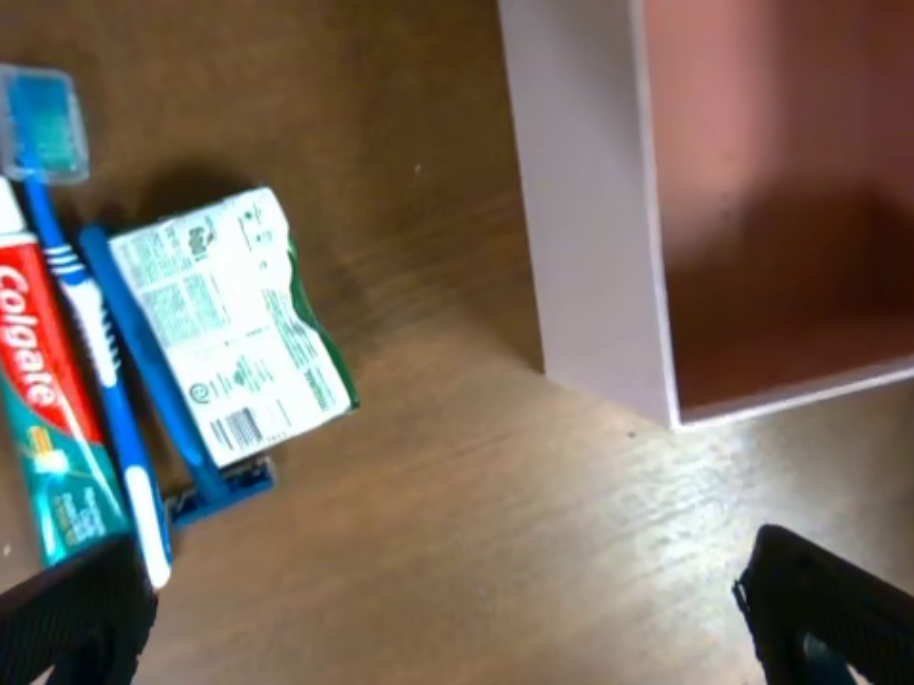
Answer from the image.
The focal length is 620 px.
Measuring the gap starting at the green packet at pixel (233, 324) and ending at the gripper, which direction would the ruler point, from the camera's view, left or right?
right
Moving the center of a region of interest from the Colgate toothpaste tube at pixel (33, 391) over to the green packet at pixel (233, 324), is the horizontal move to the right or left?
right
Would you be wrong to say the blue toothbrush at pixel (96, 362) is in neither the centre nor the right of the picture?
no
